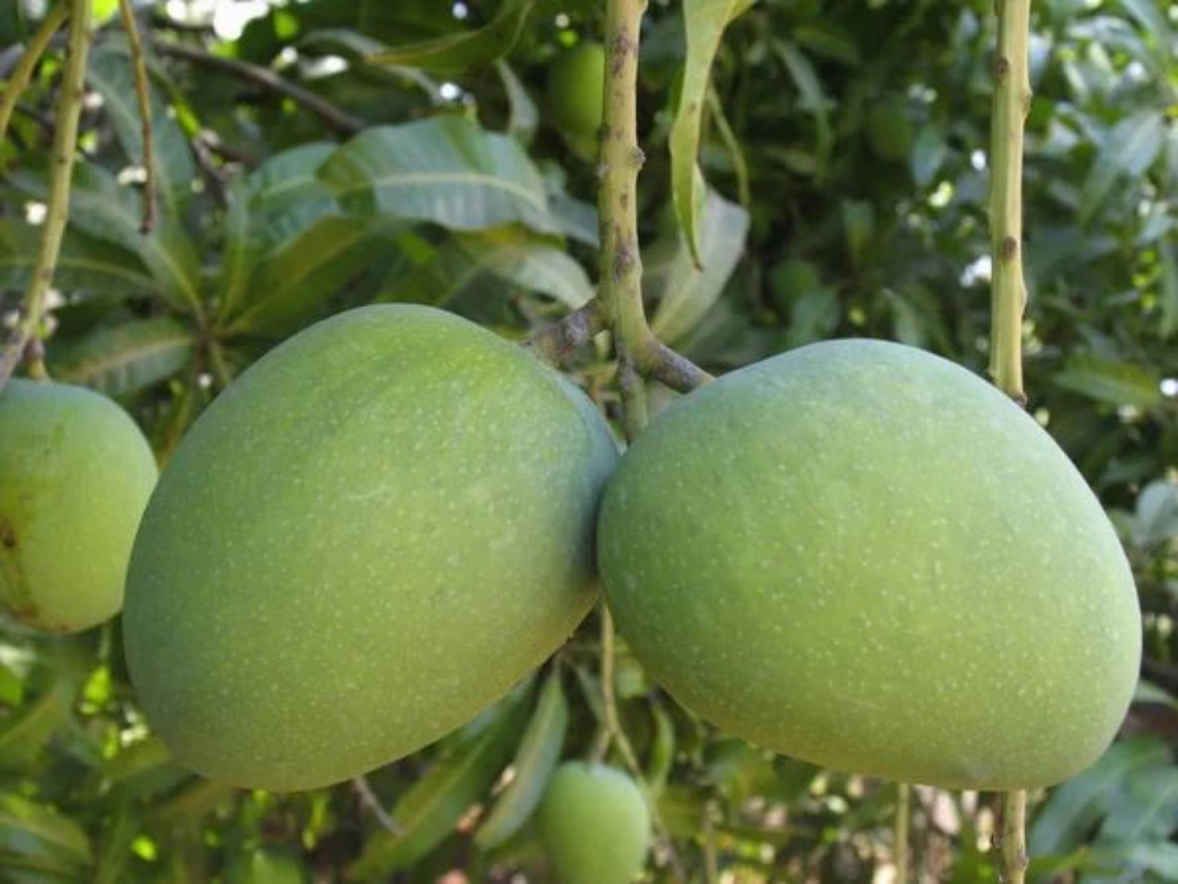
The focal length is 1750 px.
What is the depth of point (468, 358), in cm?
42.9
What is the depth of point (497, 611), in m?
0.41
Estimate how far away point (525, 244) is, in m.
0.65
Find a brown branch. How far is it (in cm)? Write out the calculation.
Position in the image: (267, 83)
Opposite edges: (158, 42), (366, 126)
Size in the image = sqrt((366 - 158)^2 + (126 - 42)^2) = 224 px
Real size: about 9.4 cm
Depth = focal length * real size / size in the image = 1750 * 9.4 / 224 = 73.4 cm
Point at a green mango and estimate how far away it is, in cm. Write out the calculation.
Position in the image: (874, 572)
Opposite edges: (623, 466), (1133, 682)
Size in the image = sqrt((1133 - 623)^2 + (682 - 466)^2) = 554 px
Real size: about 12.7 cm
Depth = focal length * real size / size in the image = 1750 * 12.7 / 554 = 40.1 cm
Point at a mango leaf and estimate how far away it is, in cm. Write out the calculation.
Position in the image: (440, 175)
Opposite edges: (326, 162), (544, 191)
Size in the image = sqrt((544 - 326)^2 + (191 - 162)^2) = 220 px
Real size: about 7.8 cm
Depth = focal length * real size / size in the image = 1750 * 7.8 / 220 = 62.0 cm
